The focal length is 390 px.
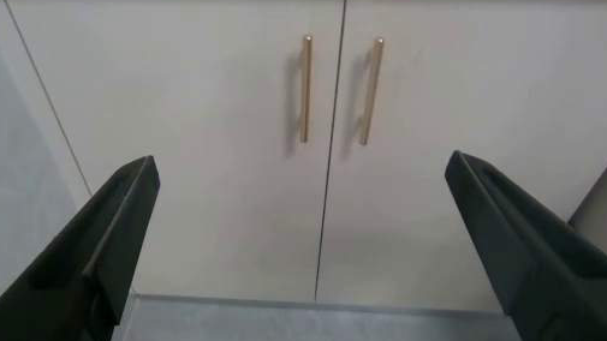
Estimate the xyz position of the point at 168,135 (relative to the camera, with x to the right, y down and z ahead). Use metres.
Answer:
(-0.188, -0.049, 0.530)

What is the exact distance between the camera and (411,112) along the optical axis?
1.648 ft

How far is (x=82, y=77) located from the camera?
18.66 inches

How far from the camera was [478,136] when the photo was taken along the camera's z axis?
1.724 ft

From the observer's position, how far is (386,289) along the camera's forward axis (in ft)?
2.533

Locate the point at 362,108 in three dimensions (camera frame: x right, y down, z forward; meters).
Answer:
(0.072, -0.077, 0.501)

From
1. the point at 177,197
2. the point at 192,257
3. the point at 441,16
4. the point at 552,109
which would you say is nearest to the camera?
the point at 441,16

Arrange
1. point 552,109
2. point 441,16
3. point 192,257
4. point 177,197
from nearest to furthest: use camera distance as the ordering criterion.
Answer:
point 441,16 < point 552,109 < point 177,197 < point 192,257

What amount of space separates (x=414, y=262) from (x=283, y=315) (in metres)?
0.366

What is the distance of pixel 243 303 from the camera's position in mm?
920

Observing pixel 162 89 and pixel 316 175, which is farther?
pixel 316 175

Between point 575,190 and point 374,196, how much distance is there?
11.13 inches

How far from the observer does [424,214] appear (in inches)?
24.64

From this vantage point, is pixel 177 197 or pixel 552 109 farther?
pixel 177 197

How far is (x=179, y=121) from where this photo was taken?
1.693ft

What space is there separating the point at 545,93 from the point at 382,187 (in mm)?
233

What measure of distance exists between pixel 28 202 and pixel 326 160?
42.4 centimetres

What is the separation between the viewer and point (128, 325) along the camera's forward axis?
0.859 metres

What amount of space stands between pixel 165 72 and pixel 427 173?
380 millimetres

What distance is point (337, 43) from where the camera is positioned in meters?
0.445

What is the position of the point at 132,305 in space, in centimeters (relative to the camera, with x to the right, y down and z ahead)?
(-41.0, 32.5, 88.8)

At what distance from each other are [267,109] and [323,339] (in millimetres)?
595

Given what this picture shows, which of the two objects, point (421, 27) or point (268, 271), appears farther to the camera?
point (268, 271)
